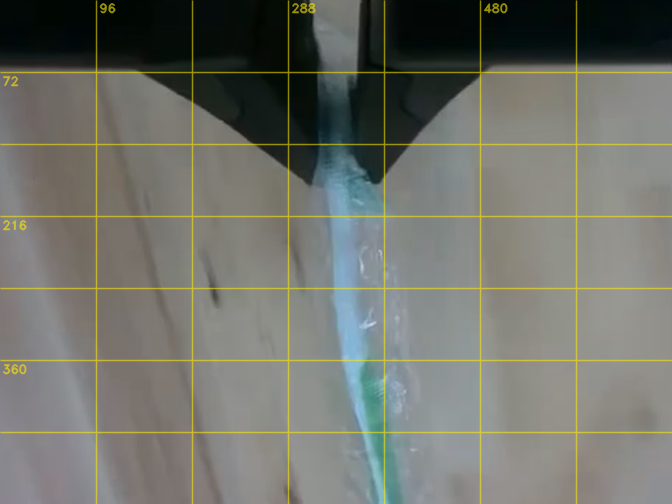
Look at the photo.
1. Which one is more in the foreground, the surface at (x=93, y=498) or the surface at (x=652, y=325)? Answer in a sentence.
The surface at (x=652, y=325) is nearer the lens.
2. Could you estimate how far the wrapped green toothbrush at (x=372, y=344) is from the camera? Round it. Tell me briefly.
Maybe 0.14 meters.
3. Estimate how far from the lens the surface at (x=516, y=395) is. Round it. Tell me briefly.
Somewhere near 0.14 meters.
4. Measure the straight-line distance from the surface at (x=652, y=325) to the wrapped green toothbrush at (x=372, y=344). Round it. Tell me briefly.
Roughly 0.08 meters in a straight line.
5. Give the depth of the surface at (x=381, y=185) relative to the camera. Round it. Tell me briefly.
Maybe 0.13 meters.
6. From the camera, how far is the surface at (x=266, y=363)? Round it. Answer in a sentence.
The camera is 0.14 meters from the surface at (x=266, y=363).
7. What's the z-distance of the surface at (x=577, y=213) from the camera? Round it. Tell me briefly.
Around 0.13 meters.
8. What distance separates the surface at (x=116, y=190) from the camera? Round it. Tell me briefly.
0.14 meters from the camera.
